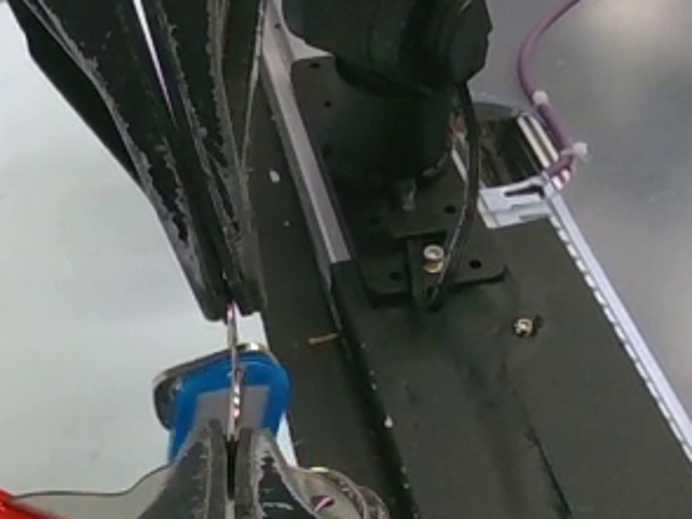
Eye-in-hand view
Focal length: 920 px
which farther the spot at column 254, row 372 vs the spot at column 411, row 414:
The spot at column 411, row 414.
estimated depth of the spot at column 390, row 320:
17 in.
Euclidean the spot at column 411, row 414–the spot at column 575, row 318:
4 in.
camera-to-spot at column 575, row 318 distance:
17 in.
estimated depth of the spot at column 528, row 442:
15 in.
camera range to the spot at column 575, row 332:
17 in.
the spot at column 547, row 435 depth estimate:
15 in.
